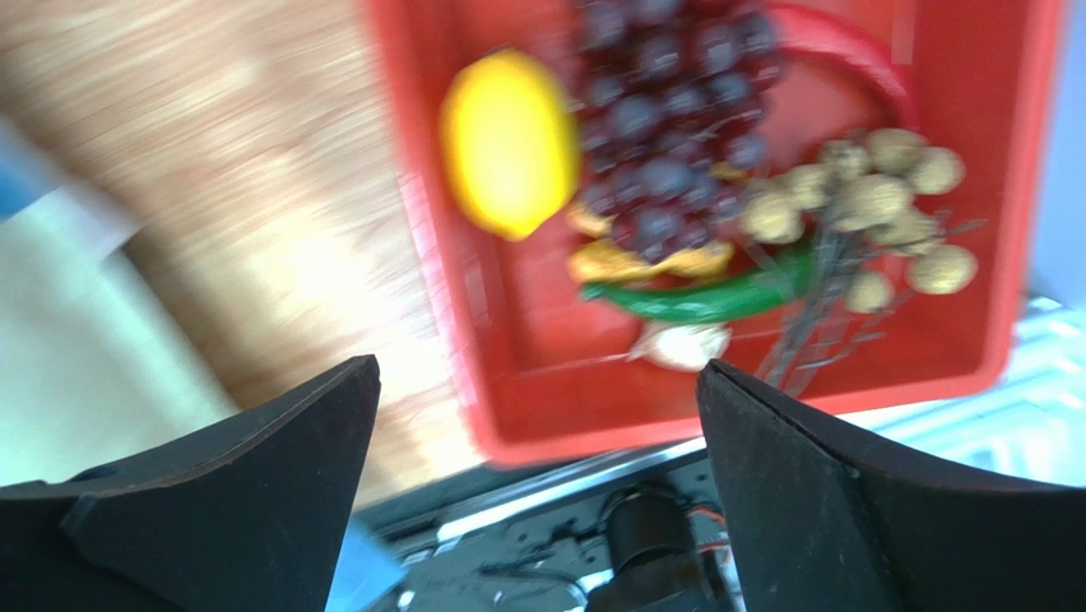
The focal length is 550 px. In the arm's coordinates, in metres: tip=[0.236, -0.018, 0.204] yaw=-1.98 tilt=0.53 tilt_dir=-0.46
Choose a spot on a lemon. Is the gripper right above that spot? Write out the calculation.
Lemon: pixel (510, 149)
Going straight down, the gripper lands at: (528, 238)
Error right in the picture ≈ -0.008 m
Error up in the picture ≈ 0.047 m
Picture right, in the arm's axes = (cos(yaw), sin(yaw)) = (cos(-1.98), sin(-1.98)) = (-0.398, -0.917)
Picture up, in the arm's axes = (-sin(yaw), cos(yaw)) = (0.917, -0.398)
Move = error right × picture right + error up × picture up = -0.008 × (-0.398, -0.917) + 0.047 × (0.917, -0.398) = (0.046, -0.011) m
New position = tip + move = (0.236, -0.018) + (0.046, -0.011) = (0.282, -0.029) m
Length of the move = √(0.046² + (-0.011)²) = 0.047 m
Lined up (within 0.02 m)? 0.047 ≥ 0.02, so no
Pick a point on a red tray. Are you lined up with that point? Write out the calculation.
Red tray: pixel (564, 402)
Going straight down, the gripper lands at: (528, 238)
Error right in the picture ≈ 0.021 m
Error up in the picture ≈ -0.105 m
Picture right, in the arm's axes = (cos(yaw), sin(yaw)) = (cos(-1.98), sin(-1.98)) = (-0.398, -0.917)
Picture up, in the arm's axes = (-sin(yaw), cos(yaw)) = (0.917, -0.398)
Move = error right × picture right + error up × picture up = 0.021 × (-0.398, -0.917) + (-0.105) × (0.917, -0.398) = (-0.105, 0.023) m
New position = tip + move = (0.236, -0.018) + (-0.105, 0.023) = (0.131, 0.005) m
Length of the move = √((-0.105)² + 0.023²) = 0.107 m
Lined up (within 0.02 m)? 0.107 ≥ 0.02, so no
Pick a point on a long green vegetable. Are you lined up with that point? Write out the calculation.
Long green vegetable: pixel (745, 296)
Going straight down, the gripper lands at: (528, 238)
Error right in the picture ≈ 0.119 m
Error up in the picture ≈ -0.033 m
Picture right, in the arm's axes = (cos(yaw), sin(yaw)) = (cos(-1.98), sin(-1.98)) = (-0.398, -0.917)
Picture up, in the arm's axes = (-sin(yaw), cos(yaw)) = (0.917, -0.398)
Move = error right × picture right + error up × picture up = 0.119 × (-0.398, -0.917) + (-0.033) × (0.917, -0.398) = (-0.078, -0.096) m
New position = tip + move = (0.236, -0.018) + (-0.078, -0.096) = (0.158, -0.114) m
Length of the move = √((-0.078)² + (-0.096)²) = 0.124 m
Lined up (within 0.02 m)? 0.124 ≥ 0.02, so no
